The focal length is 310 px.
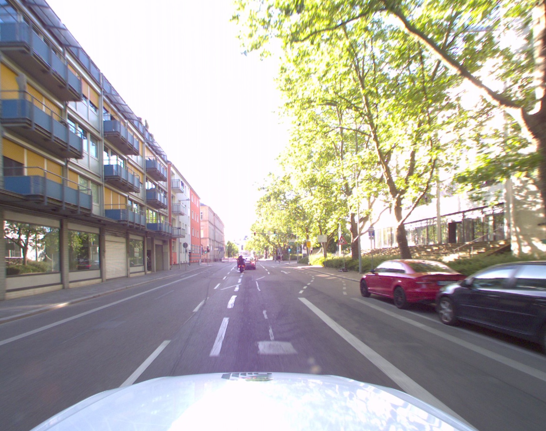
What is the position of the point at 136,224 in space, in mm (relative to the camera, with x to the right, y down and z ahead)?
(-9502, 578, 20537)

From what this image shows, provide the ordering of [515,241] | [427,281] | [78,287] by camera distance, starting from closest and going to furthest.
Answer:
[427,281]
[78,287]
[515,241]

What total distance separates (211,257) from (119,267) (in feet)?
175

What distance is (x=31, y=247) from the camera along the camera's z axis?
1770cm

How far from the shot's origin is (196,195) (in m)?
53.6

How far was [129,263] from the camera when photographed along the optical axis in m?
22.0

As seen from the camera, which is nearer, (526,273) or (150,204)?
(526,273)

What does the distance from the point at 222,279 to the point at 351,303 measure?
1195 cm

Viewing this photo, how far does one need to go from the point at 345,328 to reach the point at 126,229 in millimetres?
19679

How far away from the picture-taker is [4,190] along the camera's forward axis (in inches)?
413

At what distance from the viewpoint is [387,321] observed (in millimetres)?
7152

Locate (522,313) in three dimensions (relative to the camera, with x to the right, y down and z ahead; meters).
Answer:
(3.94, 1.56, 5.20)

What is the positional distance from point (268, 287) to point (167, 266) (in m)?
22.5

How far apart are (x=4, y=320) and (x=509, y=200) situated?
90.7 ft

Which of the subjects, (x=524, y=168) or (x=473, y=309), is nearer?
(x=473, y=309)

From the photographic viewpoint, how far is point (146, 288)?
15124 millimetres

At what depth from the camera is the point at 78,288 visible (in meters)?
14.3

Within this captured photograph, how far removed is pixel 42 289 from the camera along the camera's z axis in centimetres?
1222

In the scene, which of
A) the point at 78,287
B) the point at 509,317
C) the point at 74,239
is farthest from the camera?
the point at 74,239

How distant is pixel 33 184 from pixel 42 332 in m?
6.83

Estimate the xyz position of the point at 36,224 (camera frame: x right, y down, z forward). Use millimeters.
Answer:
(-10151, 344, 12286)

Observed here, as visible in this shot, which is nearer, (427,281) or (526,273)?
(526,273)

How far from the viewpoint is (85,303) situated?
412 inches
